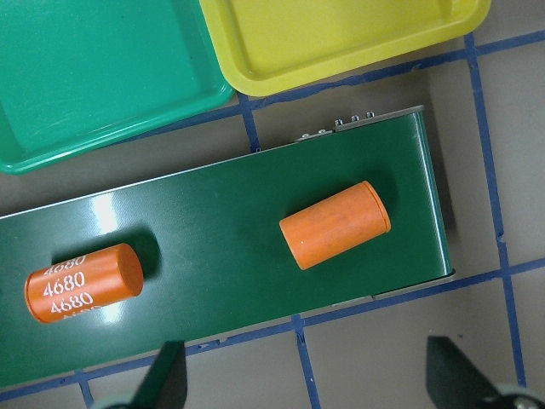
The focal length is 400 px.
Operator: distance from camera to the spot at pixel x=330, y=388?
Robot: 44.7 centimetres
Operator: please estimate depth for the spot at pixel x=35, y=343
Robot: 35.8 centimetres
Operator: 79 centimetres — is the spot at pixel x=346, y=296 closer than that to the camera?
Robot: yes
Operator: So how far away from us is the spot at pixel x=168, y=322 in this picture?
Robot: 35.7 centimetres
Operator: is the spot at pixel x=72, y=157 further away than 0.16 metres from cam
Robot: yes
